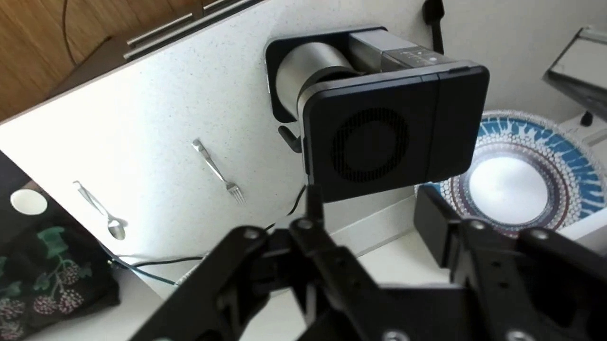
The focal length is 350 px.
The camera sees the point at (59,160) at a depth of 71 centimetres.
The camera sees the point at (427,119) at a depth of 47 centimetres.
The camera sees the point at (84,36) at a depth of 139 centimetres.
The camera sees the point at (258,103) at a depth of 75 centimetres.
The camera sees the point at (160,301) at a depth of 101 centimetres.
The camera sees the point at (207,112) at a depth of 73 centimetres.
